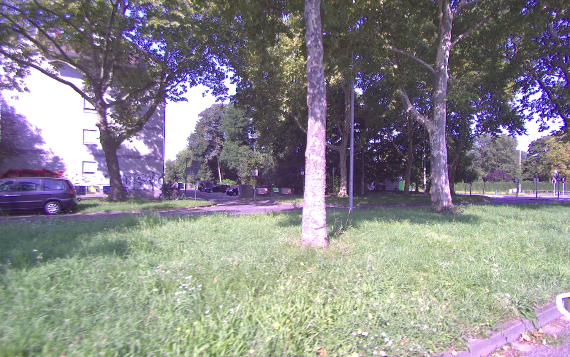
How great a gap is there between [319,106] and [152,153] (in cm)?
2744

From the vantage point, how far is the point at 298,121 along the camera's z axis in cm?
2929

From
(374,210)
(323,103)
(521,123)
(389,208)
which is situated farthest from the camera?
(521,123)

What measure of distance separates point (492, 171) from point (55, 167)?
9180 centimetres

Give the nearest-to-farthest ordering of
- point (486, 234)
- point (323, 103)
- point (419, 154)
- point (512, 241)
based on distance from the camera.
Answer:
point (323, 103) → point (512, 241) → point (486, 234) → point (419, 154)

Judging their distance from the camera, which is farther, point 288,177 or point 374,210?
point 288,177

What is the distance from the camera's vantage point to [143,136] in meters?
28.3

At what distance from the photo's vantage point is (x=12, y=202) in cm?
1338

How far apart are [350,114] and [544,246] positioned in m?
8.94

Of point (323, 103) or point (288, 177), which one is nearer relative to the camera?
point (323, 103)

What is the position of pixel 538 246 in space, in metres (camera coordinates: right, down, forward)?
(4.34, 1.09, 5.06)

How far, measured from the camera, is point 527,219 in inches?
333

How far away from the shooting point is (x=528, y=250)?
4945 millimetres

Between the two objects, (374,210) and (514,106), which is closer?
(374,210)

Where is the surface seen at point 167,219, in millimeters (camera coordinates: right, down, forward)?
(-3120, 959, 7627)

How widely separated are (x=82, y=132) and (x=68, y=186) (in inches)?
570

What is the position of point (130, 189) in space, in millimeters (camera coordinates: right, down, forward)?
(-14951, 756, 27851)

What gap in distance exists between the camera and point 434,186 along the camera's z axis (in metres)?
12.7

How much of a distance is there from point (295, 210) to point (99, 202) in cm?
1253

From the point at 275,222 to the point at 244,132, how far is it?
158ft

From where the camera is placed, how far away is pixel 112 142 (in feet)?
60.0

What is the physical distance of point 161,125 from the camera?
29.1m

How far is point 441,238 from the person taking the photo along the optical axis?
5486mm
